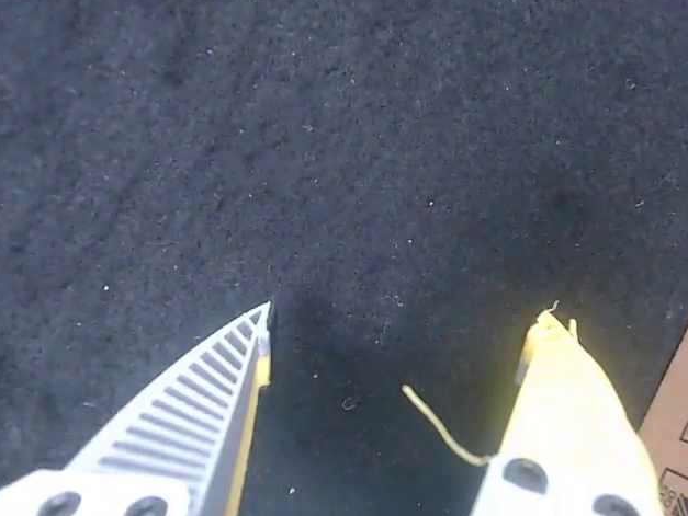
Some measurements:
> Which is the closer of the two, the surface at [134, 495] or the surface at [632, 112]? Tell me briefly.
It looks like the surface at [134, 495] is nearer.
> Q: distance between the surface at [624, 119] and the surface at [685, 243]? Tell me briefly.
~44 millimeters
> What's the depth to the surface at [217, 23]? Tell me briefly.
144 millimeters, roughly.
